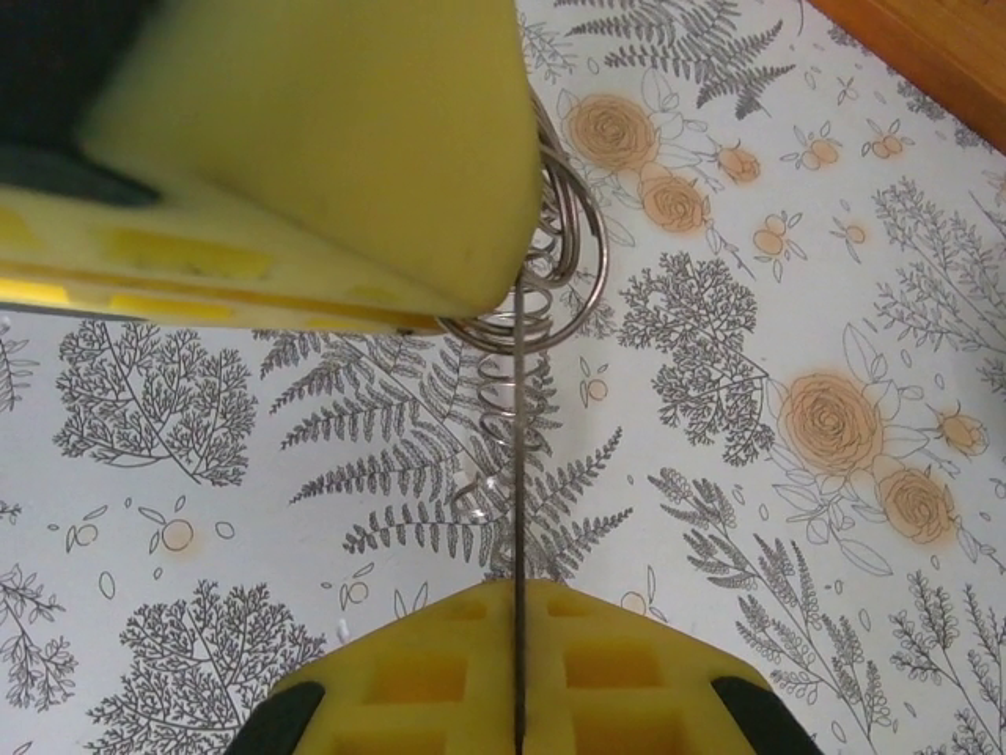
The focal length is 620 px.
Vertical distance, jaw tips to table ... 10.5 cm.
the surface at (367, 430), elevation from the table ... 0.0 cm.
